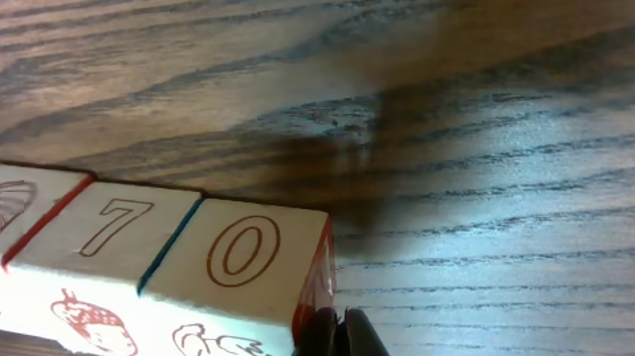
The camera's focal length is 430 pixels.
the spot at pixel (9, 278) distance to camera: 9.4 cm
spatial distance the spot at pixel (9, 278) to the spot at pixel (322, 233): 6.7 cm
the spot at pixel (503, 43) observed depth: 6.5 cm
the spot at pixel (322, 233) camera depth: 9.2 cm
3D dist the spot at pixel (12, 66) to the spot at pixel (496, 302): 12.1 cm
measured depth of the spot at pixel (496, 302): 10.0 cm
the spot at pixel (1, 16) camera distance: 8.7 cm
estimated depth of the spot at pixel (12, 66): 9.5 cm
